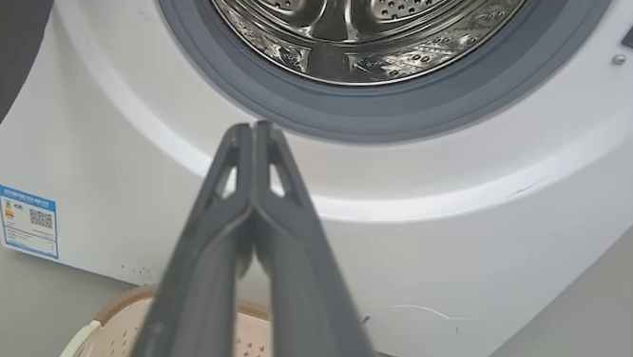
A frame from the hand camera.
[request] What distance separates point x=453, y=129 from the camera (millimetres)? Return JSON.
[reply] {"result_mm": 420}
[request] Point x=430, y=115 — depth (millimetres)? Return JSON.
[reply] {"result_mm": 408}
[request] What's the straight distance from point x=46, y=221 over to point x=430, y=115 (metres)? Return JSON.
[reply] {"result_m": 0.427}
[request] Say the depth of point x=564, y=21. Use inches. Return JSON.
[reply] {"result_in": 13.7}
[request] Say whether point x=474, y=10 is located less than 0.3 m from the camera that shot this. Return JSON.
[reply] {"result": false}
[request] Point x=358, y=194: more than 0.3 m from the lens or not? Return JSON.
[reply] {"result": true}
